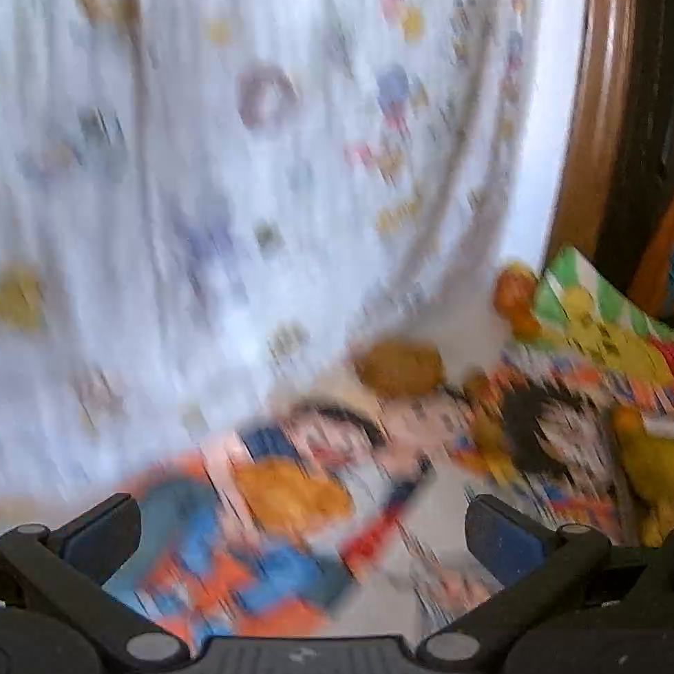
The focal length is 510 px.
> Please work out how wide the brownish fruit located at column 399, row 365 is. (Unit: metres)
0.056
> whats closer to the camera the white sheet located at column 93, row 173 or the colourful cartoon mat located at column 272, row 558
white sheet
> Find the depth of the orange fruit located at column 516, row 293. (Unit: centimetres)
62.9
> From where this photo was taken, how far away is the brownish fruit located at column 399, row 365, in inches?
17.2
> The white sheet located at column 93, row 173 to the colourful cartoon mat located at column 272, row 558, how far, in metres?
0.226
